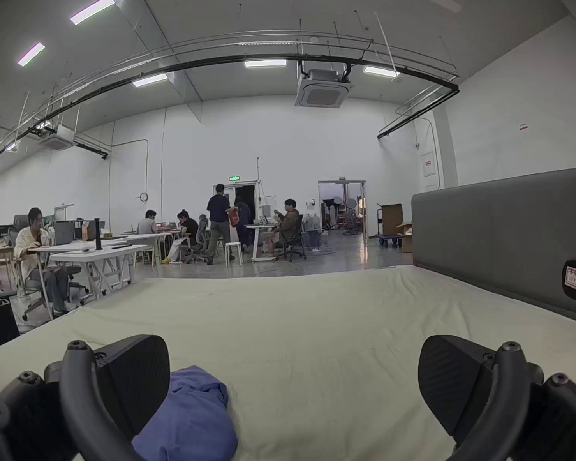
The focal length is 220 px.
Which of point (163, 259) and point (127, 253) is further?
point (163, 259)

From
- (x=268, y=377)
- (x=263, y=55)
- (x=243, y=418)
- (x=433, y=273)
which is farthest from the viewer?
(x=263, y=55)

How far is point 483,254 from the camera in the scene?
77.9 cm

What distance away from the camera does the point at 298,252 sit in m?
4.829

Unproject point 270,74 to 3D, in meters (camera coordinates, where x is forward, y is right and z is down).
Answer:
(5.740, -0.546, -4.799)

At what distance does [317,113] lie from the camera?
7128 mm

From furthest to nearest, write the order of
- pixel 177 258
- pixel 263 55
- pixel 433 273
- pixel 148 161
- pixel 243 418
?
pixel 148 161 > pixel 177 258 > pixel 263 55 > pixel 433 273 > pixel 243 418

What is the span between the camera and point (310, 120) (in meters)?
7.131

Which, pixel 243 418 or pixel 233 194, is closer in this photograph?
pixel 243 418

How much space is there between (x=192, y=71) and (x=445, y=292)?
7419 mm

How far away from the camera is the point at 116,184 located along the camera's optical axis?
6.683 meters

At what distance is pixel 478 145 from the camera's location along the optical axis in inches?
195.58

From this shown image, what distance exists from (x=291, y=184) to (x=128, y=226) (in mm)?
6095

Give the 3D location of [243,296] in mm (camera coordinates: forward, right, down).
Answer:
(1059, -223, 327)

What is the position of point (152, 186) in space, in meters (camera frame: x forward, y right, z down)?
(6.813, -4.806, -1.554)

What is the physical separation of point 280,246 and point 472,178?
21.595ft

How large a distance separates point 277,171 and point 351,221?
3035 millimetres

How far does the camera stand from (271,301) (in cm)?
99.1

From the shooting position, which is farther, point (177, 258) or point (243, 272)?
point (177, 258)

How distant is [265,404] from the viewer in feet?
1.193

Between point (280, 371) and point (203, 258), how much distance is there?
467.6 cm

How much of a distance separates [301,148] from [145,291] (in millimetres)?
6947

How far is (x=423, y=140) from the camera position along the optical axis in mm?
6890
